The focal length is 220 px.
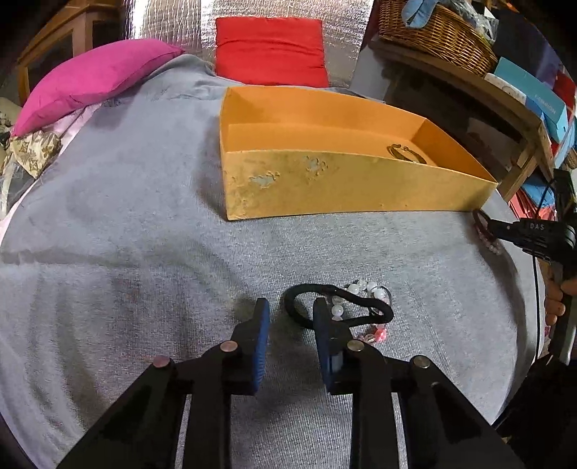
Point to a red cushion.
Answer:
(271, 50)

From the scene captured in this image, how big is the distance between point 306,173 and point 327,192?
27 millimetres

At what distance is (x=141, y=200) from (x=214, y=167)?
3.32 inches

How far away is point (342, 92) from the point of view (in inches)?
21.70

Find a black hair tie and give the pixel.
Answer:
[356, 299]

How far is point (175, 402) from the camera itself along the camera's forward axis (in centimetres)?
5.0

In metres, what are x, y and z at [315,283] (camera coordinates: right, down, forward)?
(0.018, 0.024, 0.148)

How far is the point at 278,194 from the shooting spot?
158 mm

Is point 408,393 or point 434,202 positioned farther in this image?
point 434,202

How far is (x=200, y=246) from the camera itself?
15.5cm

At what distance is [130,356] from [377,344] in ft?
0.517

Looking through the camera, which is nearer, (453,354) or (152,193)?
(453,354)

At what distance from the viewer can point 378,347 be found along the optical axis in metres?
0.123

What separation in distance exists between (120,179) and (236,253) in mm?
177

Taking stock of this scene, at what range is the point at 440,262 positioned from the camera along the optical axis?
0.571ft

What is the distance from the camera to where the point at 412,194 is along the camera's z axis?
18.8 cm

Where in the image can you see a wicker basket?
[436, 32]

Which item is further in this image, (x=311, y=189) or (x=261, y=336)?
(x=311, y=189)

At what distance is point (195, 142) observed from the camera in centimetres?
24.5

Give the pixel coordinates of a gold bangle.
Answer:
(405, 153)

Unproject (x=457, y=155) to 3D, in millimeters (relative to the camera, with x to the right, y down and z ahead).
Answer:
(284, -155, 268)

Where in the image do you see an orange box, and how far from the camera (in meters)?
(324, 184), 0.159 meters

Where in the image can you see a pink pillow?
[90,79]
